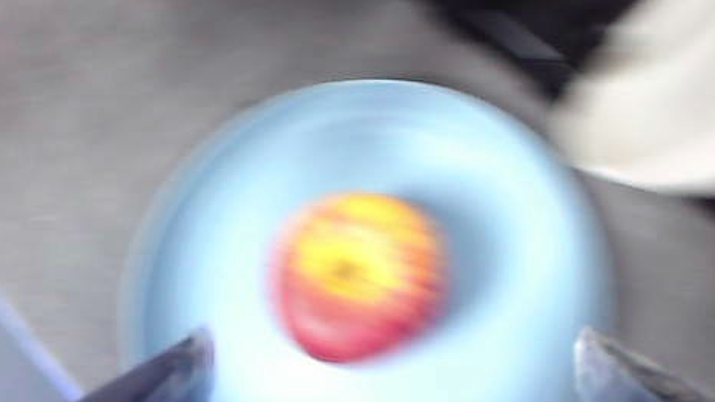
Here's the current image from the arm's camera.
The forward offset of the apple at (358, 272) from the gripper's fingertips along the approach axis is 5 inches.
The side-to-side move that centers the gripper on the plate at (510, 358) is 2 inches right.
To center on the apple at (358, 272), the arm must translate left.
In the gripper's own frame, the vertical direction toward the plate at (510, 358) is down.
